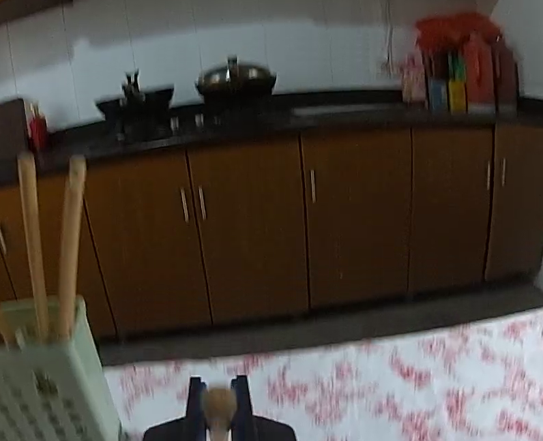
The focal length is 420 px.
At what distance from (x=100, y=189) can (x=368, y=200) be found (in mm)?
937

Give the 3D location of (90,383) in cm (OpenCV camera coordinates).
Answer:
(-12.4, 11.0, 25.2)

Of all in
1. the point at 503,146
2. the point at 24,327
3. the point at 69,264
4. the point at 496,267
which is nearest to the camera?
the point at 69,264

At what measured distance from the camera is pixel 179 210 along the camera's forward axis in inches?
55.20

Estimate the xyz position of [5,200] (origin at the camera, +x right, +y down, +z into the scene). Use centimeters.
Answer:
(-93.8, -10.3, 128.1)

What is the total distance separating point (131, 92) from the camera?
4.544 ft

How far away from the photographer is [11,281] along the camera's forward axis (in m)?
1.37

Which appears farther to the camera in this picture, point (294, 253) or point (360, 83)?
point (360, 83)

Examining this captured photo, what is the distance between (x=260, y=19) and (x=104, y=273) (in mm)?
1309

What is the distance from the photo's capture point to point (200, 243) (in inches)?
57.17

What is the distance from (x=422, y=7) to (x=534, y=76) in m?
0.65

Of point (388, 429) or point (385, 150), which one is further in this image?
point (385, 150)

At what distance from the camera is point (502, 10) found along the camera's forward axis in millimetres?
1674

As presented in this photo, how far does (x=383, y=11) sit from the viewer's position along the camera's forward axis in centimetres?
183.8

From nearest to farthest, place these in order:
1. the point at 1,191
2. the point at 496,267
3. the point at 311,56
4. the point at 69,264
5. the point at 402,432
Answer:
the point at 69,264, the point at 402,432, the point at 1,191, the point at 496,267, the point at 311,56

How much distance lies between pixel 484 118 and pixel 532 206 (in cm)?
46.2

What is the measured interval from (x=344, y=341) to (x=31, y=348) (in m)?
1.37

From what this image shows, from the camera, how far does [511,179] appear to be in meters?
1.54

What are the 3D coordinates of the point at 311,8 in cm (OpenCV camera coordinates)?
(21.1, -100.5, 179.7)

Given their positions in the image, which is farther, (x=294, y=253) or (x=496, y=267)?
(x=496, y=267)

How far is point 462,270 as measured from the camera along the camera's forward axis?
1.65m

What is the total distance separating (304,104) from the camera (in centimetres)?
191.3

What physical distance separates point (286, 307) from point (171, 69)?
45.50 inches
